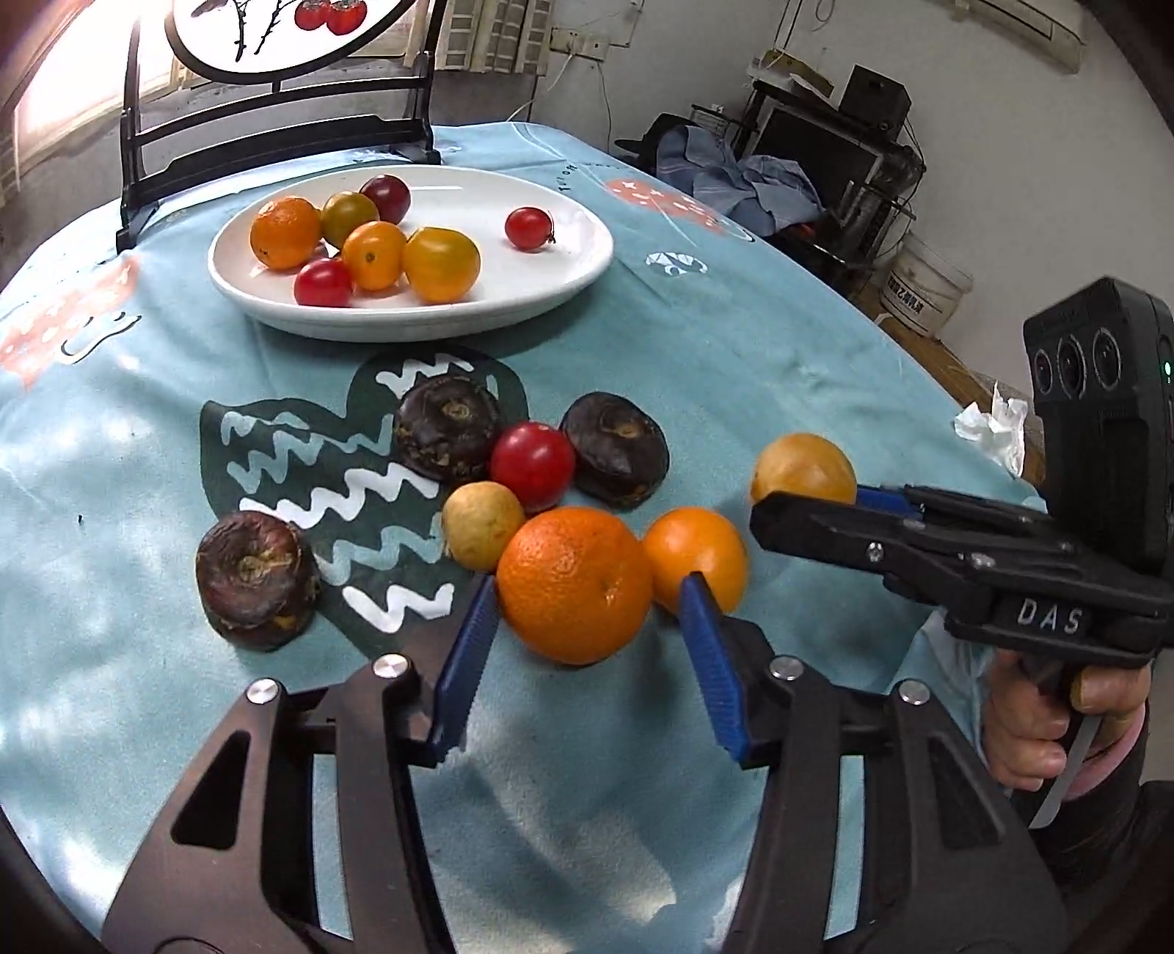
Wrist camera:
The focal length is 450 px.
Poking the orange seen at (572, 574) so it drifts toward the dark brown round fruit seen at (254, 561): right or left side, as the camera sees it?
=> Right
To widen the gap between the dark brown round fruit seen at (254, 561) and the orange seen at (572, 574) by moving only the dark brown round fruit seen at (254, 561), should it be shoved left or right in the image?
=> Left
